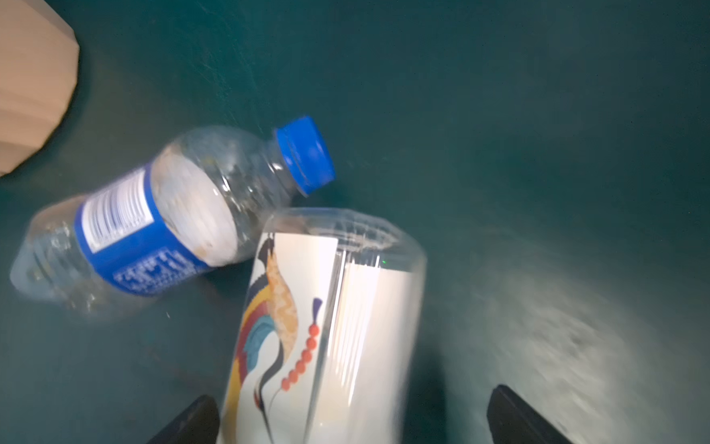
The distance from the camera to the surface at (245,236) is 10.8 centimeters.
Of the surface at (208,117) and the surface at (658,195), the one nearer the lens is the surface at (658,195).
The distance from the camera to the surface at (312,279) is 8.0 centimeters.
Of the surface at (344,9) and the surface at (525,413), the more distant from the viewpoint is the surface at (344,9).
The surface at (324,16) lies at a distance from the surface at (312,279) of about 18.3 centimeters.
